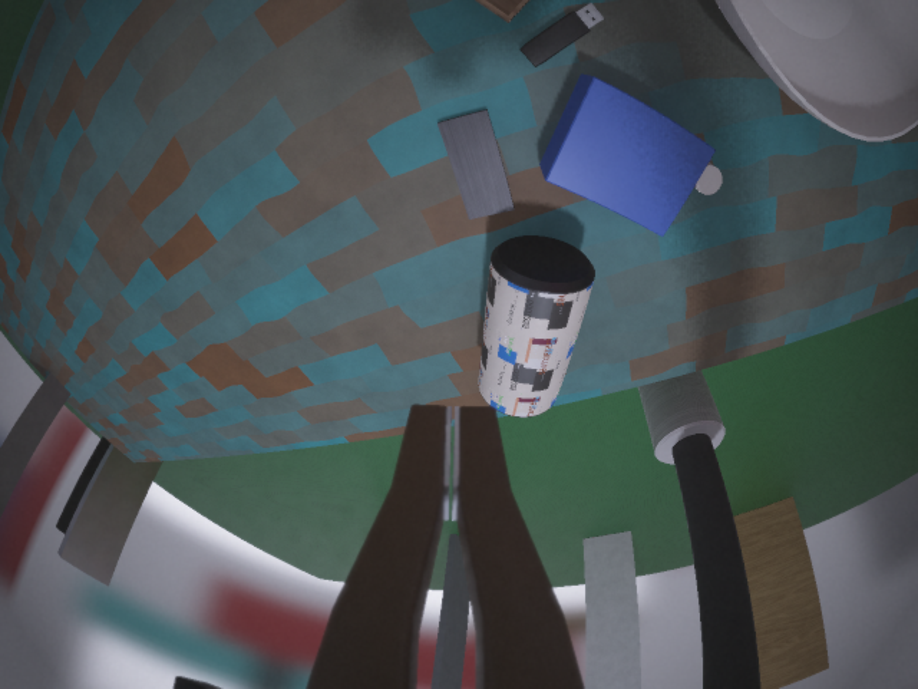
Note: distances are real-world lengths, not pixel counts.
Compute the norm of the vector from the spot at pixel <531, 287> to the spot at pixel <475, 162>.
3.4 inches
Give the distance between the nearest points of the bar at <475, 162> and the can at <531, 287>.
0.7 inches
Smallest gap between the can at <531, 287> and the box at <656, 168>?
1.5 inches
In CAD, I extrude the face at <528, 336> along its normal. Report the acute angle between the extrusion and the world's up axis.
11°
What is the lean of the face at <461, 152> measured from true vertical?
90°
